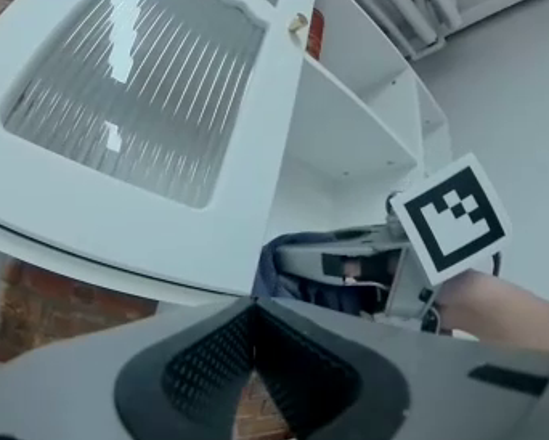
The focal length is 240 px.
Which lies at a shorter distance from the camera: the spot at pixel (371,256) or the spot at pixel (235,344)?
The spot at pixel (235,344).
camera distance: the spot at pixel (172,251) less than the spot at pixel (111,182)?
No.
How far does the camera sit from the spot at pixel (431,24)?
It's 90.7 cm away.
Which would the camera see as farther away: the spot at pixel (400,309) or the spot at pixel (264,76)?
I think the spot at pixel (264,76).
